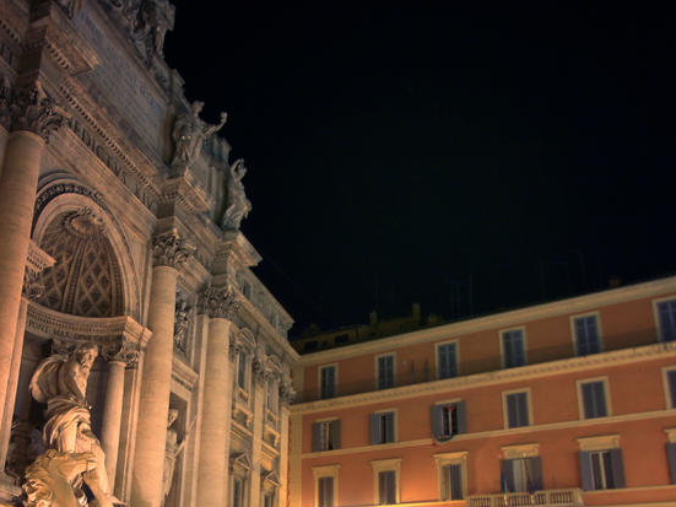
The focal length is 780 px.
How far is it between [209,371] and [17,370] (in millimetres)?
7366

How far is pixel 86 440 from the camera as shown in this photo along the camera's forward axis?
46.4 feet

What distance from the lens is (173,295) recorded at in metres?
20.1

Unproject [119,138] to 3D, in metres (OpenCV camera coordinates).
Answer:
(-5.30, -2.74, 18.88)

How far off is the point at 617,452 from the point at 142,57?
19.1m

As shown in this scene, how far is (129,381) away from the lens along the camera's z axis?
18.6 m

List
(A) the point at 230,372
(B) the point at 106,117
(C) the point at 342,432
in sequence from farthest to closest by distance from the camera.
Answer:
(C) the point at 342,432 → (A) the point at 230,372 → (B) the point at 106,117

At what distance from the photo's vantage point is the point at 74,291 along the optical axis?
1884 centimetres

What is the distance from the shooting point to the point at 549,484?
87.7ft

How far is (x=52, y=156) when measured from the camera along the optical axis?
16630mm

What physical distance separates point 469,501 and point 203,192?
14.3 m

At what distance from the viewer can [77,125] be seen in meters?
17.6

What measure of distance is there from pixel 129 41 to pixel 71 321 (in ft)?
24.4

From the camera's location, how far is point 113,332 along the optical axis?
60.7 feet

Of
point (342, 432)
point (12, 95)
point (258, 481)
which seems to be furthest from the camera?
point (342, 432)

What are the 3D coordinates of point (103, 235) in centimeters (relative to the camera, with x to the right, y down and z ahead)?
(-562, -43, 1837)

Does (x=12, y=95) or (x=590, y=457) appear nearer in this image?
(x=12, y=95)

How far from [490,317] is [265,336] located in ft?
28.2

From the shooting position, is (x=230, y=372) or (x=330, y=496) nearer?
(x=230, y=372)

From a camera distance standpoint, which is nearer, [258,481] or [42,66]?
[42,66]

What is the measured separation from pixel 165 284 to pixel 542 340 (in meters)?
15.6

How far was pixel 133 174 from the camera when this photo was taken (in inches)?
775

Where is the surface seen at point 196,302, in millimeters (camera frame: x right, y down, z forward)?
(-4175, 1459, 22640)
